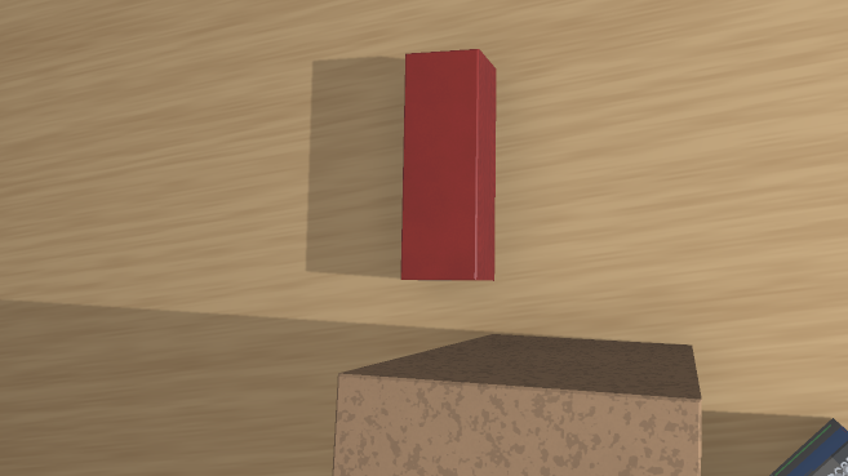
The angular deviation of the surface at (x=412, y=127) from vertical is 90°.
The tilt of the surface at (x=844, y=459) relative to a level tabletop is 0°.
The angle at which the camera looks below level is 71°.
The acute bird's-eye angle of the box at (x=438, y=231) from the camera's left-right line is 89°.
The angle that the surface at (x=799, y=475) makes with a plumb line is 1°.
